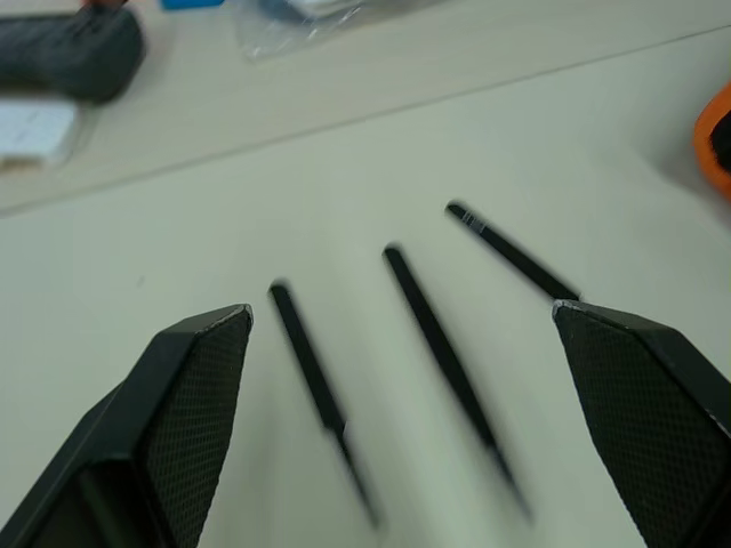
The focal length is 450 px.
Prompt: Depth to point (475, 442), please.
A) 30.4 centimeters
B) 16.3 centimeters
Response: B)

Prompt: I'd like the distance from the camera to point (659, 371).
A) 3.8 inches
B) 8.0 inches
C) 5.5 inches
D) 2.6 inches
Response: D)

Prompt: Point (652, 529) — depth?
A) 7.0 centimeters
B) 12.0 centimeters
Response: A)

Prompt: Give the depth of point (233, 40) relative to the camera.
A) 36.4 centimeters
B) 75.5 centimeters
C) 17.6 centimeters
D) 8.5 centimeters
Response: A)

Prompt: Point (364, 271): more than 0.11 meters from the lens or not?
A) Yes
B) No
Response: A)

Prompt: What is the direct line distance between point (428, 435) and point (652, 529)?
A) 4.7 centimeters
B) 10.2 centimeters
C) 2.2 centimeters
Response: B)

